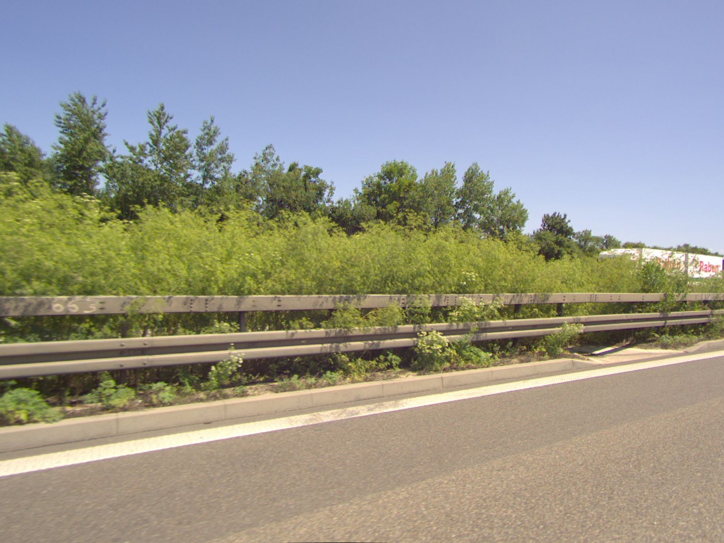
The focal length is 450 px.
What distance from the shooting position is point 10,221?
4732 millimetres

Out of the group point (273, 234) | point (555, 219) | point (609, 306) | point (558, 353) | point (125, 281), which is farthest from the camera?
point (555, 219)

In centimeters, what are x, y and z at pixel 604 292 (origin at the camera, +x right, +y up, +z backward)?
(523, -43, -989)

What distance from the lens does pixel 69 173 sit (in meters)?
26.4

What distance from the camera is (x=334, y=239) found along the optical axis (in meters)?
6.45

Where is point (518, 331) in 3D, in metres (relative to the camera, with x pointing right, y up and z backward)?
(2.75, -1.01, -7.99)

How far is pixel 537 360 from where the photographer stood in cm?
735

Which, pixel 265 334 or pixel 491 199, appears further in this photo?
pixel 491 199

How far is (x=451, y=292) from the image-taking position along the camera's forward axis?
7.33m

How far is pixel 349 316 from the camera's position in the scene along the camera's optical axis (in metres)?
5.71

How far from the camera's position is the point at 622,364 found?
7.96 m

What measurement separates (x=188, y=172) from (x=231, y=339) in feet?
104

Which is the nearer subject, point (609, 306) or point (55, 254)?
point (55, 254)

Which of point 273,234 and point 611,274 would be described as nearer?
point 273,234

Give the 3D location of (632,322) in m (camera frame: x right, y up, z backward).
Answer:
(6.31, -1.16, -10.72)

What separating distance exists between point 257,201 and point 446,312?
29292mm

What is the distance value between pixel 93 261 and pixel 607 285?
34.4ft

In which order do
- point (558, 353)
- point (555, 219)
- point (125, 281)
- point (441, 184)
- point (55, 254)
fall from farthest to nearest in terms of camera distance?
point (555, 219)
point (441, 184)
point (558, 353)
point (125, 281)
point (55, 254)

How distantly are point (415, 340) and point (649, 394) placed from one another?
120 inches

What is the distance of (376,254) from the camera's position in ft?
21.1

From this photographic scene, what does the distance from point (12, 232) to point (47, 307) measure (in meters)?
1.00

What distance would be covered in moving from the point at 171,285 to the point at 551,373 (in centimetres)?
568

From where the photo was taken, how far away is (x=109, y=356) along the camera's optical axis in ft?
14.5
